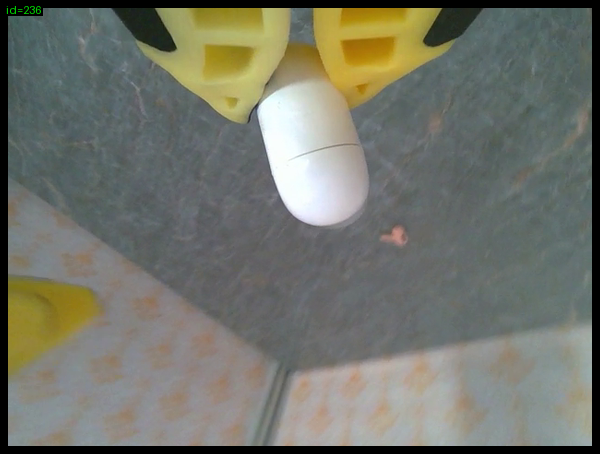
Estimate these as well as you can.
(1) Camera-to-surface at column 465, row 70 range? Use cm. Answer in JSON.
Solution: {"estimate_cm": 28.9}
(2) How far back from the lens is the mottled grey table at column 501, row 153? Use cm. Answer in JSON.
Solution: {"estimate_cm": 32.8}
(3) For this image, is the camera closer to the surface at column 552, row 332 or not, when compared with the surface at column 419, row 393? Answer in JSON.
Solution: {"estimate": true}
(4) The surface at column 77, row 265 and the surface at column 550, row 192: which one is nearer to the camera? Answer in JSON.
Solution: {"estimate": "surface at column 550, row 192"}
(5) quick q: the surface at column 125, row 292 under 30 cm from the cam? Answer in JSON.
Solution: {"estimate": false}
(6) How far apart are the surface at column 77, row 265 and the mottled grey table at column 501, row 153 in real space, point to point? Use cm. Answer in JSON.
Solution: {"estimate_cm": 66.9}
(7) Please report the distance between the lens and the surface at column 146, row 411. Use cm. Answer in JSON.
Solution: {"estimate_cm": 62.9}
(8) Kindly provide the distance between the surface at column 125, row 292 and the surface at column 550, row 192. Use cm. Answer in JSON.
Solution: {"estimate_cm": 67.5}
